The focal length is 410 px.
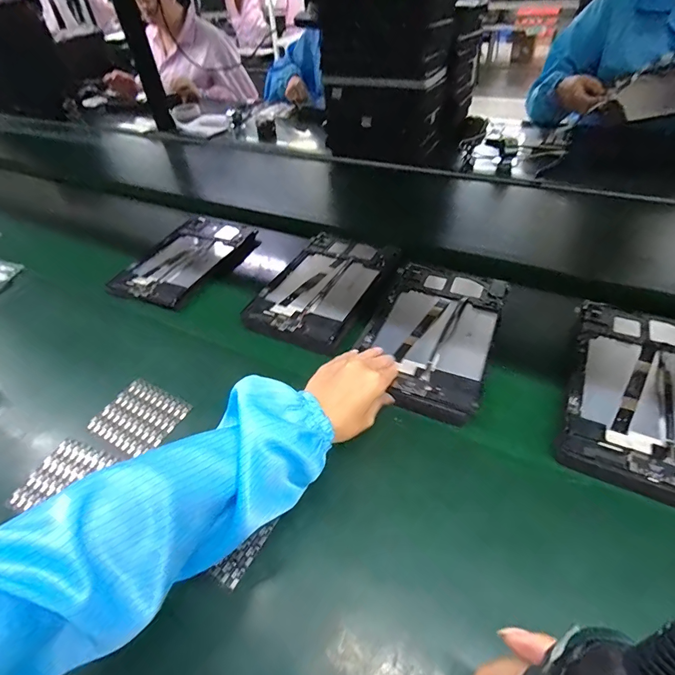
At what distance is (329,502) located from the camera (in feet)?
1.279

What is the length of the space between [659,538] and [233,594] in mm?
358

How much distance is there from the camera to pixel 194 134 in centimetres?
120.5

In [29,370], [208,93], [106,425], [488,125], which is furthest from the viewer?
[208,93]

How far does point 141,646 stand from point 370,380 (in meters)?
0.286

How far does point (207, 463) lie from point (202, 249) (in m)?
0.505

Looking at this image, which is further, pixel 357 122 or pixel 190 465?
pixel 357 122

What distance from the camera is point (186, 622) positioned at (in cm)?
33.4

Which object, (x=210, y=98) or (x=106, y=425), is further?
(x=210, y=98)

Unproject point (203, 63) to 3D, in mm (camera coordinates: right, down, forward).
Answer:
(-497, -1018, 1516)

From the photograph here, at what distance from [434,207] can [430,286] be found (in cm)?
46.8

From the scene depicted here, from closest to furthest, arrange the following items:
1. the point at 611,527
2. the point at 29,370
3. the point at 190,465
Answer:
the point at 190,465
the point at 611,527
the point at 29,370

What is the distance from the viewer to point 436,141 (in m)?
0.965

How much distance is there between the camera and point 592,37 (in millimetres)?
964

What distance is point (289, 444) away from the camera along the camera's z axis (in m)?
0.331

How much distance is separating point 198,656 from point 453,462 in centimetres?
27.1

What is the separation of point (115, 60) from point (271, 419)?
8.321ft

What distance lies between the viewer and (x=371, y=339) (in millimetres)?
510

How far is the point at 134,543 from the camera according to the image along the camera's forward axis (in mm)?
264

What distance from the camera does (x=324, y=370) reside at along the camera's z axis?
413 millimetres

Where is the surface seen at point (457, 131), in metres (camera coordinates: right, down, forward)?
(0.299, -0.513, 1.013)

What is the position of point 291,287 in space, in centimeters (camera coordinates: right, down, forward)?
(-6.7, -7.4, 60.0)

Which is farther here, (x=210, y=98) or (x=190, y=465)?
(x=210, y=98)
